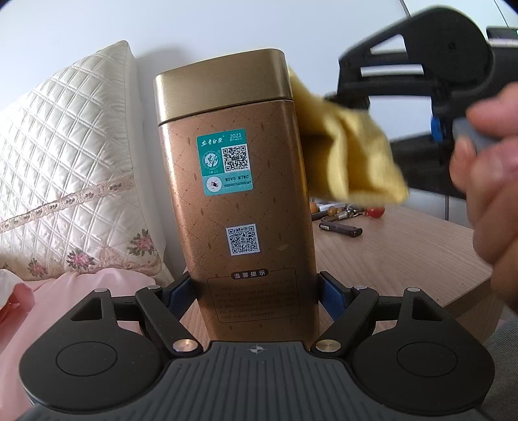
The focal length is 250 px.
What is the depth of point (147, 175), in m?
0.569
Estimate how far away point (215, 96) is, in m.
0.095
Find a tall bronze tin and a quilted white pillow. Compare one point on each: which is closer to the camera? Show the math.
Tall bronze tin: pixel (240, 201), depth: about 10.6 cm
Quilted white pillow: pixel (65, 168), depth: about 41.7 cm
Depths: 10.6 < 41.7
Answer: tall bronze tin
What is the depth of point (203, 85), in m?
0.094
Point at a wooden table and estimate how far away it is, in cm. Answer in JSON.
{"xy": [405, 256], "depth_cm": 30.2}
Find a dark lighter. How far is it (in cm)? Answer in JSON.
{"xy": [340, 228], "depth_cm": 41.6}
